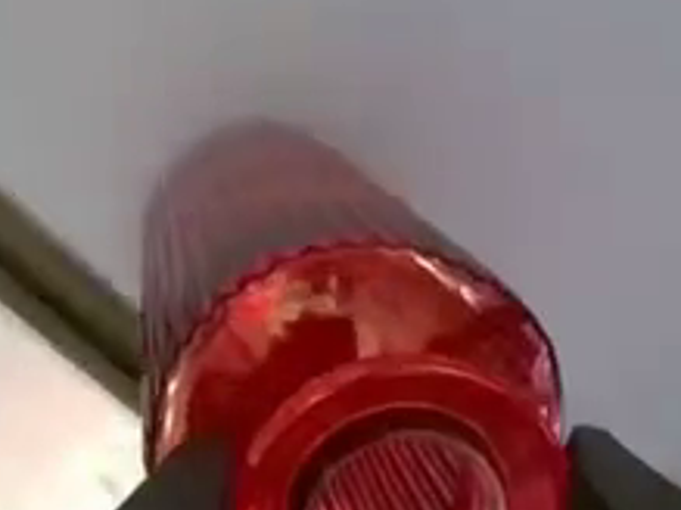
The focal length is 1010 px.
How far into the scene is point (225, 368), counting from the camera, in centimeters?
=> Maybe 9.6 cm.
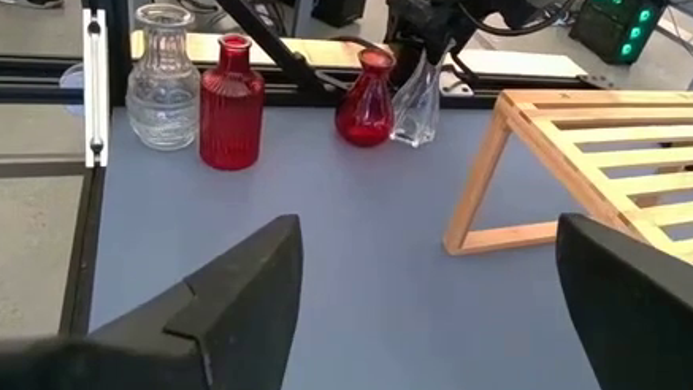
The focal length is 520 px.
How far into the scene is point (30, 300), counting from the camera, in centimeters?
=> Maybe 127.6 cm.
